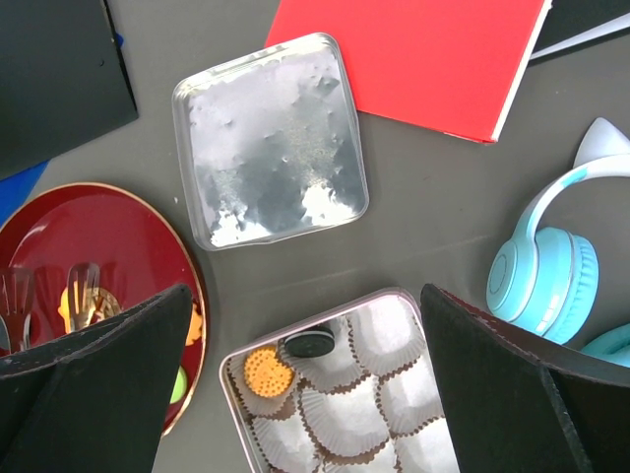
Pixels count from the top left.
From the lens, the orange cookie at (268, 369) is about 0.369 meters away.
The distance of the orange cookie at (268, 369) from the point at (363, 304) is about 0.123 meters.
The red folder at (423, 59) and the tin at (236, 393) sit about 0.345 meters from each other.
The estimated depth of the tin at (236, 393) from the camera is 0.357 meters.
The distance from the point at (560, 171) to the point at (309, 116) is 0.231 meters.
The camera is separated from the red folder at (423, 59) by 0.337 meters.
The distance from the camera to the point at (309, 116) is 0.378 meters.
